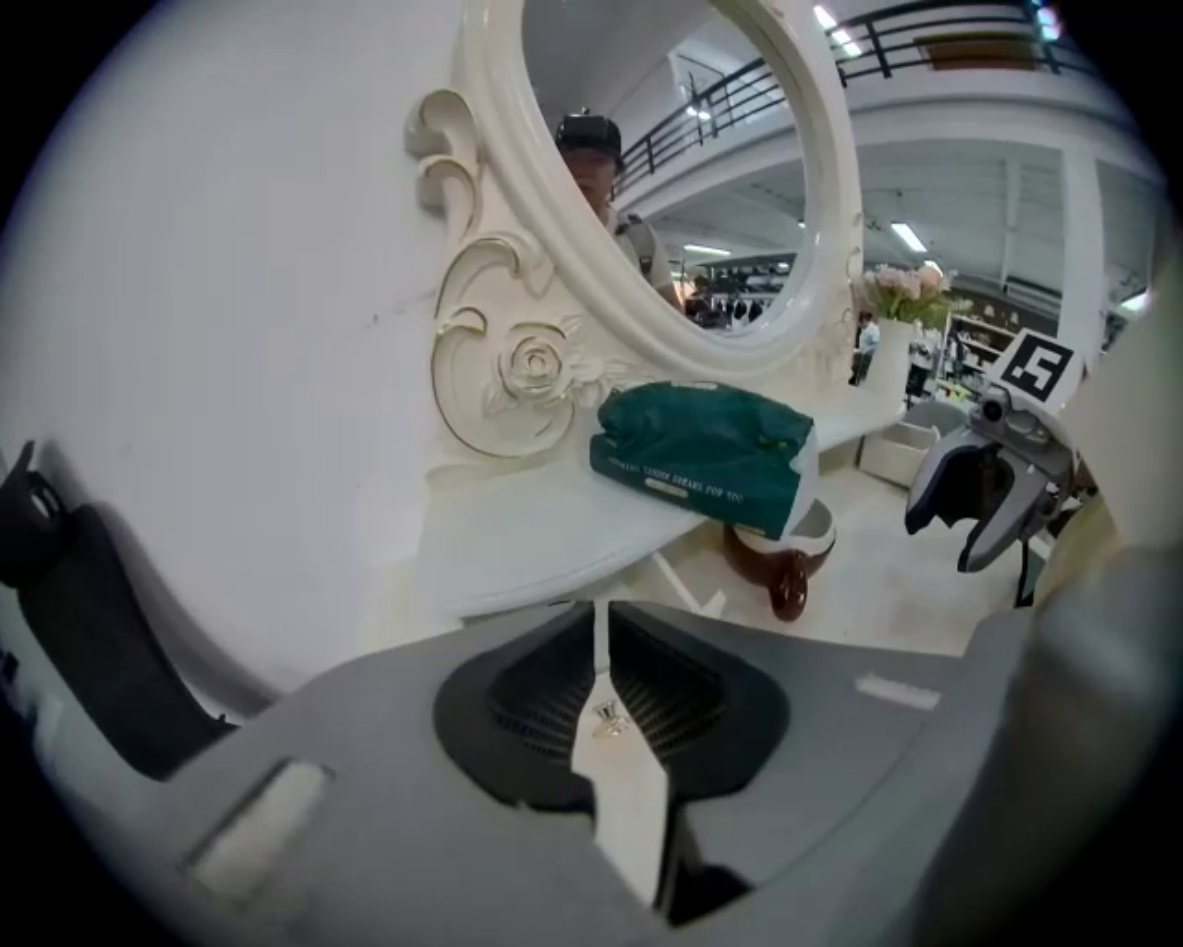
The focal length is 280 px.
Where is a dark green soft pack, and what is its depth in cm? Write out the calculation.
Location: (707, 450)
Edge pixels: (686, 509), (729, 387)
Size in the image = sqrt((729 - 686)**2 + (509 - 387)**2) = 129 px
Real size ~ 8.5 cm
Distance from the camera = focal length * real size / size in the image = 280 * 8.5 / 129 = 18.4 cm
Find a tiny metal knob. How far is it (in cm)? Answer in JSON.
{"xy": [607, 714], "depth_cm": 12.7}
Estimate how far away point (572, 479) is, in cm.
24.3
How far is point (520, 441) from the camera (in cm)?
24.5
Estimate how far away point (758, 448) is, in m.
0.150
